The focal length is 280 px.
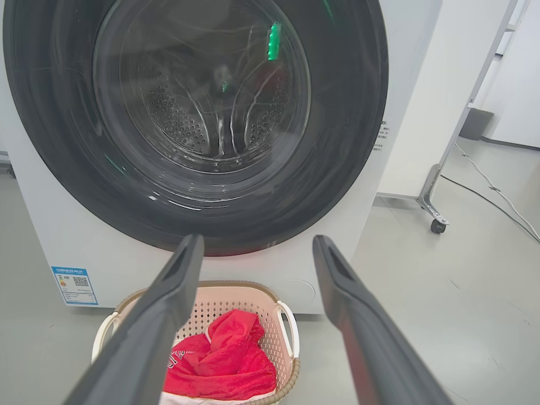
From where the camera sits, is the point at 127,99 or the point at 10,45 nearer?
the point at 10,45

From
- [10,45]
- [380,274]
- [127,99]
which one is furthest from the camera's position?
[380,274]

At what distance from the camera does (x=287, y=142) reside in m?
0.377

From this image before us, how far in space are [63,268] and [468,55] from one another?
1.163m

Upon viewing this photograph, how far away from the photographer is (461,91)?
0.878 metres

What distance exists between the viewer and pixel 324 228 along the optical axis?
448 millimetres

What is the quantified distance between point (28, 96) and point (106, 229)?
0.198 m

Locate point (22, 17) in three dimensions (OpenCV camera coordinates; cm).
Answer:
(-24.5, -18.4, 25.9)

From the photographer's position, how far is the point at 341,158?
348mm

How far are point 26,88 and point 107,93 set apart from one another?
3.31 inches

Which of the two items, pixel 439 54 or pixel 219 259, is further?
pixel 439 54

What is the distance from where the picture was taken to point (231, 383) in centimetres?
35.4

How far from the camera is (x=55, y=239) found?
414 mm

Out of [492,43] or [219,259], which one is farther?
[492,43]

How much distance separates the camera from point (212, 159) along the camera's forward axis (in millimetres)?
401

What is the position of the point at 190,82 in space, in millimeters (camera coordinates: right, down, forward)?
(-103, -157, 363)

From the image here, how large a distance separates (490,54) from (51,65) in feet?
3.618

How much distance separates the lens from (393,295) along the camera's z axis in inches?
29.42

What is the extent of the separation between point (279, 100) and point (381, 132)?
14.2 centimetres

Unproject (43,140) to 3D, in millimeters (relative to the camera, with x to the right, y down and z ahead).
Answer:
(-267, -74, 313)

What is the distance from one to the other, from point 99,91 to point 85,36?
6.0cm

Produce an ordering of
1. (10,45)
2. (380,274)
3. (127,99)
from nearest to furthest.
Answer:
(10,45)
(127,99)
(380,274)

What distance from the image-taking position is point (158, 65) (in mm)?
349
